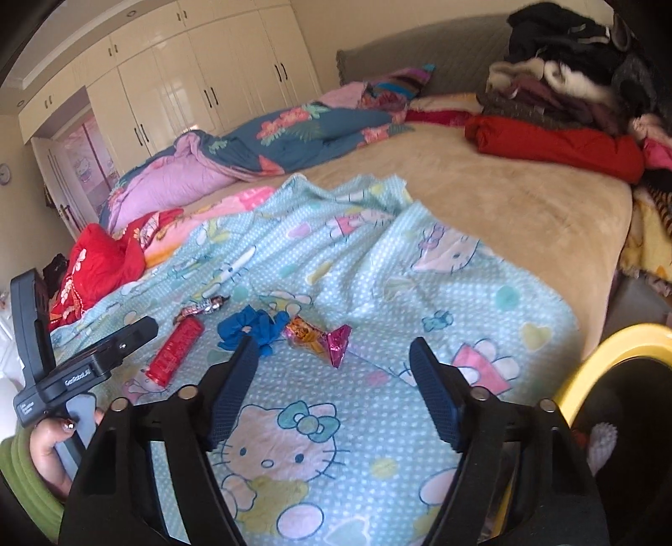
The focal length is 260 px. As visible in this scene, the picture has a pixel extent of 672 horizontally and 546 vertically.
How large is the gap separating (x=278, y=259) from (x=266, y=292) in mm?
57

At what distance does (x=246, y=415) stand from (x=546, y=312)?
266 millimetres

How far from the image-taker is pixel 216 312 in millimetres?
305

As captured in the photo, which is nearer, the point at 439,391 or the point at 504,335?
the point at 439,391

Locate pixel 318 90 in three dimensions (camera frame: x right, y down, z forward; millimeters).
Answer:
(-189, -2151, 2430)

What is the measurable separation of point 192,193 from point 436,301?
111.2cm

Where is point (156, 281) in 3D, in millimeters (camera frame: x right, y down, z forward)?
(-333, 11, 401)

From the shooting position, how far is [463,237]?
0.245 meters

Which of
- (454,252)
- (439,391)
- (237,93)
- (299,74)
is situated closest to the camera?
(439,391)

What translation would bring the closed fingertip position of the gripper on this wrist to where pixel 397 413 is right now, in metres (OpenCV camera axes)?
(0.042, 0.058, 0.026)

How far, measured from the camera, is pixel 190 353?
259 millimetres

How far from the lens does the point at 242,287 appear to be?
0.319 meters

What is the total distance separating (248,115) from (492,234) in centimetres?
277.8

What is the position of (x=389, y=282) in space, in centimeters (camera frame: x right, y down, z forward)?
(5.5, 0.7, 25.2)

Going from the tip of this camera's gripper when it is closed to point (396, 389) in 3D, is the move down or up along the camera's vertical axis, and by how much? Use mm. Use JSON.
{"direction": "down", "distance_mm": 45}

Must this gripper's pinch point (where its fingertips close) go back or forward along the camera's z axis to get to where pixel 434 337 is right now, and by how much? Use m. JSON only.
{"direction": "forward", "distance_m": 0.059}

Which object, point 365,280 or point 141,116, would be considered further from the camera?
point 141,116

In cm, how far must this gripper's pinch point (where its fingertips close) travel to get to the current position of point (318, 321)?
11.6

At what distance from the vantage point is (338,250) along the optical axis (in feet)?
1.057

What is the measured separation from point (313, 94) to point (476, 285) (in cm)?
308.7

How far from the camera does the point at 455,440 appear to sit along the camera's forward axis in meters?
0.060

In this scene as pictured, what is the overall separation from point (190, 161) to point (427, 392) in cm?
126.7

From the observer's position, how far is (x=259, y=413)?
0.591 ft

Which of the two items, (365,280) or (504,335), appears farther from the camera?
(365,280)

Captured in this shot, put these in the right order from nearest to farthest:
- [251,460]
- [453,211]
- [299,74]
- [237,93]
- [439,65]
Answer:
[251,460]
[453,211]
[439,65]
[237,93]
[299,74]

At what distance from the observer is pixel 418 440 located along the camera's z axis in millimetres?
137

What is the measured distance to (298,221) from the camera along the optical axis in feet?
1.275
